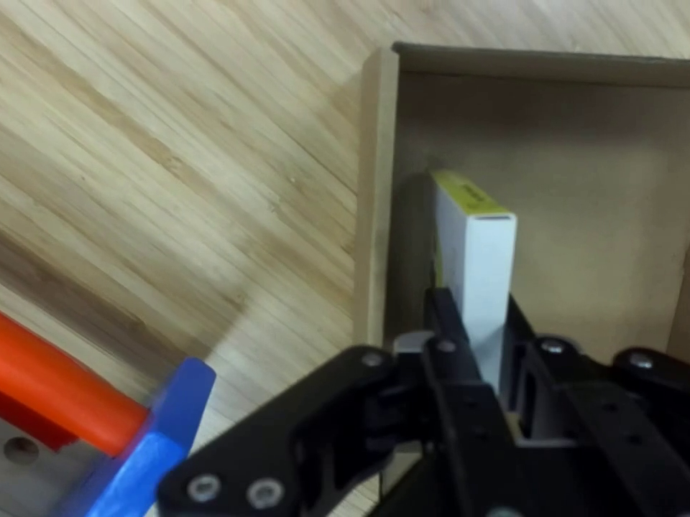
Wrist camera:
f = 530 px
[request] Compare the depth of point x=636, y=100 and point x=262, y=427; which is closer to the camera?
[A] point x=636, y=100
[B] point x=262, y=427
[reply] B
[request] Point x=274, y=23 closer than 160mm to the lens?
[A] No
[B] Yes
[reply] A
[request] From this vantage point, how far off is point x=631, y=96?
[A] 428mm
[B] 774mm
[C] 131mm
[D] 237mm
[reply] D
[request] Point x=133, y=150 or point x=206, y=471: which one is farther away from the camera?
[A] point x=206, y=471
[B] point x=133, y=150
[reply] B
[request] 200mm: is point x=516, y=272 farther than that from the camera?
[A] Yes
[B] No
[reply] A
